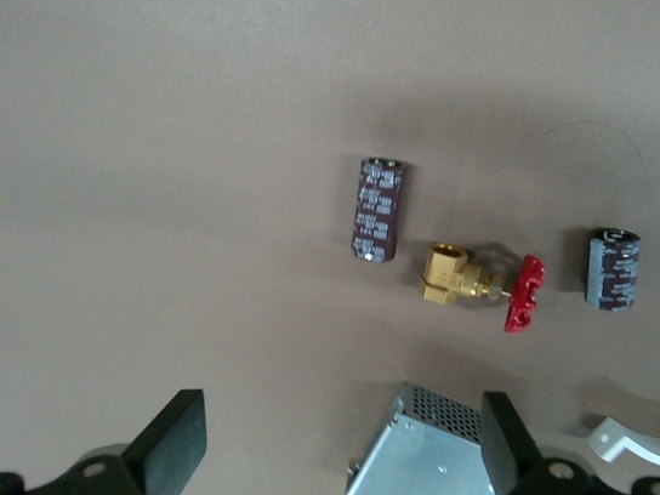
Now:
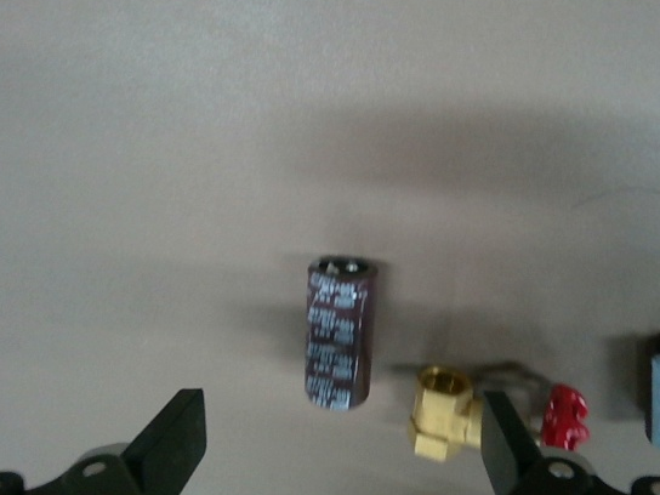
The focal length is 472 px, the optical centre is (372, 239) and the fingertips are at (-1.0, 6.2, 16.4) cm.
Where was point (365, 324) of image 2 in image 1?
[397, 205]
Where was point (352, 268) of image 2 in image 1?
[391, 164]
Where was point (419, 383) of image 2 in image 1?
[430, 250]
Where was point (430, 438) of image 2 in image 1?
[435, 288]
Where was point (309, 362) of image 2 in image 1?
[357, 227]
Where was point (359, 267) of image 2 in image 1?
[396, 164]
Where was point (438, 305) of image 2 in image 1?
[447, 197]
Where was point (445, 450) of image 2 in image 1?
[445, 297]
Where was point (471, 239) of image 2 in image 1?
[474, 152]
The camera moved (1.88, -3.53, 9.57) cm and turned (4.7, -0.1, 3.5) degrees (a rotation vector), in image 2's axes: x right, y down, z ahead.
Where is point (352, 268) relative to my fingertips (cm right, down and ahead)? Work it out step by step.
Match in image 1: (391, 164)
Lens distortion: small
Corrected for the turn = (391, 164) rotated by (-4.7, 0.1, -3.5) degrees = (388, 202)
Parallax in y = 202 - 268 = -66 px
Pixels from centre = 202 - 239 = -37 px
Depth = (focal length * move down - pixels from centre * move ahead) / parallax = (472 * (-3.53) - (-37) * 9.57) / (-66) = (-1666.16 - (-354.09)) / (-66) = -1312.07 / (-66) = 19.9 cm
Right of the camera = (x - centre x) * depth / focal length = (352 - 372) * 19.9 / 472 = -0.8 cm
Down from the camera = (y - centre y) * depth / focal length = (268 - 239) * 19.9 / 472 = 1.2 cm
Offset = (right, down, depth) - fingertips = (-0.8, 1.2, 19.9) - (-1.0, 6.2, 16.4) = (0.2, -5.0, 3.5) cm
Between the fingers? no
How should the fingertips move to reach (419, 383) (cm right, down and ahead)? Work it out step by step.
Match in image 1: (430, 250)
Lens distortion: small
Corrected for the turn = (430, 250) rotated by (-4.7, 0.1, -3.5) degrees = (433, 285)
Parallax in y = 285 - 383 = -98 px
Pixels from centre = 285 - 239 = 46 px
Depth = (focal length * move down - pixels from centre * move ahead) / parallax = (472 * (-3.53) - 46 * 9.57) / (-98) = (-1666.16 - 440.22) / (-98) = -2106.38 / (-98) = 21.5 cm
Right of the camera = (x - centre x) * depth / focal length = (419 - 372) * 21.5 / 472 = 2.1 cm
Down from the camera = (y - centre y) * depth / focal length = (383 - 239) * 21.5 / 472 = 6.6 cm
Offset = (right, down, depth) - fingertips = (2.1, 6.6, 21.5) - (-1.0, 6.2, 16.4) = (3.1, 0.4, 5.1) cm
Between the fingers? no
